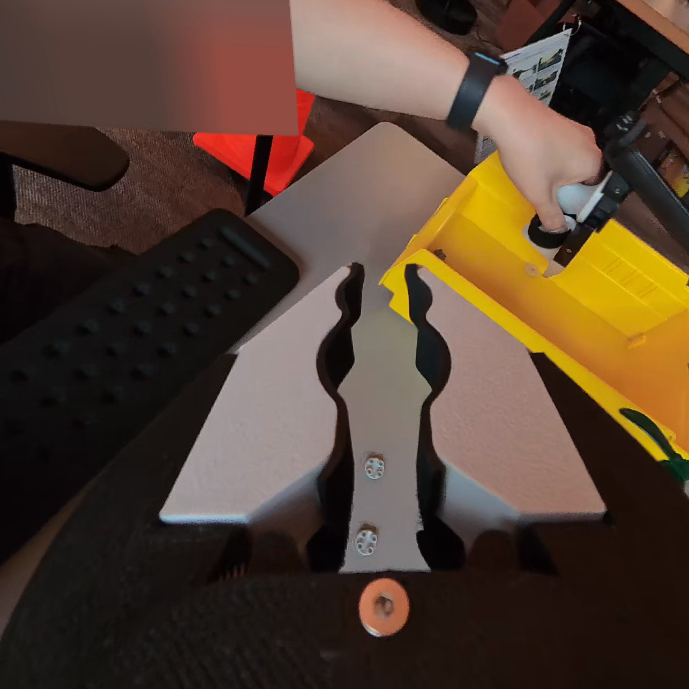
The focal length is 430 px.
Estimate the distance from the camera to the surface at 687,332. Tell me briefly.
It's about 41.3 cm away.
What is the depth value of the surface at 345,196? Tell me briefly.
46.5 cm, roughly.
Roughly how far is the surface at 345,196 from the surface at 669,226 in the actual scene? Tell me briefly.
That's roughly 30.8 cm.
Next: the surface at 64,379 or the surface at 456,478, which is closer to the camera? Tell me briefly.
That would be the surface at 456,478.
Is the surface at 0,626 farther from the camera than the surface at 502,533?
Yes.
